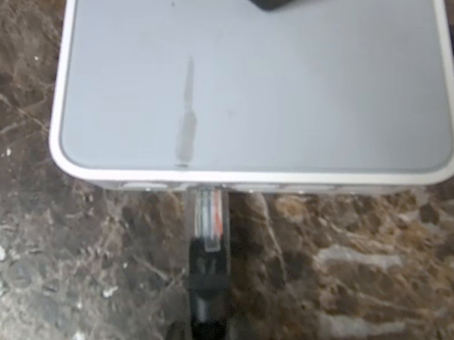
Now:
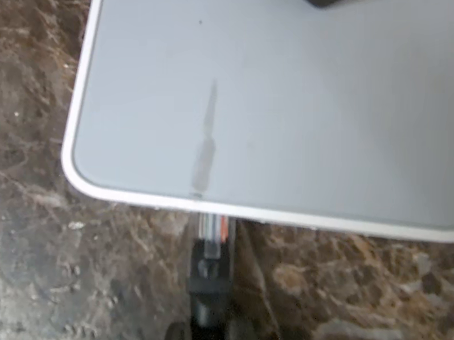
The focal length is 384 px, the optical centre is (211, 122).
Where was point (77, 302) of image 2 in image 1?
[90, 227]
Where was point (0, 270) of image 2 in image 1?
[20, 198]
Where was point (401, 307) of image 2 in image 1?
[399, 235]
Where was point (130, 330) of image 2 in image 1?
[140, 253]
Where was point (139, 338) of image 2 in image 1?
[149, 260]
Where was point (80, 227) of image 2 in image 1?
hidden
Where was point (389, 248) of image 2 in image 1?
hidden
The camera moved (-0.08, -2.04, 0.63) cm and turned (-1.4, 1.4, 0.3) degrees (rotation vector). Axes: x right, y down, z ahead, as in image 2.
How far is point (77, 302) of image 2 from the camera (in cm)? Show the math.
Same point in image 1: (90, 227)
Lens distortion: small, but non-square pixels can throw off triangulation
Depth ≈ 10.6 cm
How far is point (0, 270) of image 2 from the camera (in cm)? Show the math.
Same point in image 1: (20, 198)
Lens distortion: small, but non-square pixels can throw off triangulation
Depth ≈ 10.8 cm
